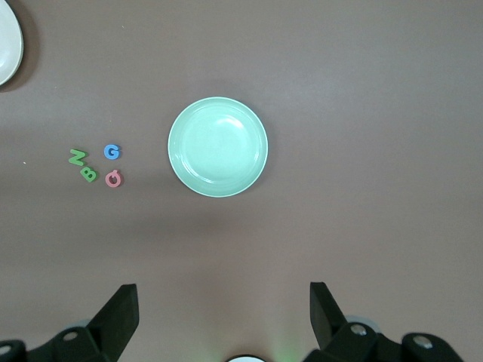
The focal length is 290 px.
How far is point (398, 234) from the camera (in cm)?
62.8
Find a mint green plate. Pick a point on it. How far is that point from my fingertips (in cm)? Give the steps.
Where the fingertips would meet: at (223, 288), depth ~ 16.4 cm
Mint green plate: at (217, 147), depth ~ 60.1 cm
Ahead = object depth - fingertip depth = 60.1 - 16.4 = 43.7 cm
Right of the fingertips ~ -4.2 cm
Down from the fingertips ~ -13.1 cm
Straight-line distance = sqrt(ahead**2 + right**2 + down**2) = sqrt(43.7**2 + (-4.2)**2 + (-13.1)**2) = 45.8 cm
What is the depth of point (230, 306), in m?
0.668
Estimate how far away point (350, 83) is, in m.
0.574
